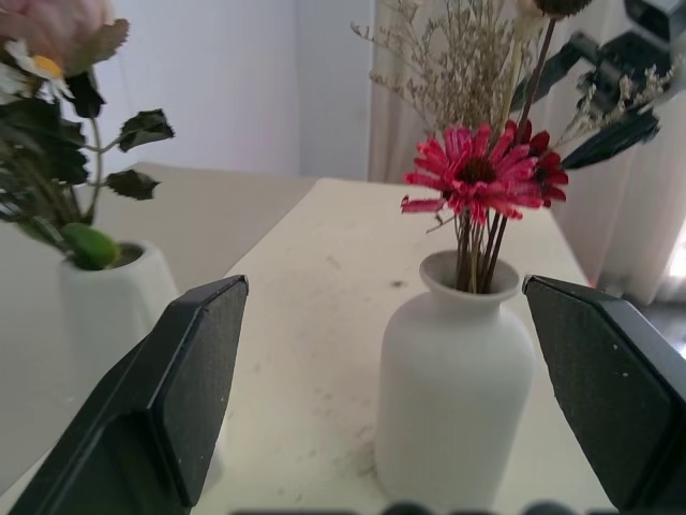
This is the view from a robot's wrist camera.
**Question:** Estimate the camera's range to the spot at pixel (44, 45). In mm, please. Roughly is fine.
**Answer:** About 141 mm.

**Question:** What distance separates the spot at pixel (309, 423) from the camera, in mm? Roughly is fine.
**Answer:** About 289 mm.

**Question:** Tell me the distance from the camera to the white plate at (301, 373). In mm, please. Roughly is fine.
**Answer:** Not found.

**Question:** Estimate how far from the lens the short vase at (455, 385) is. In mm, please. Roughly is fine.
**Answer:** About 186 mm.

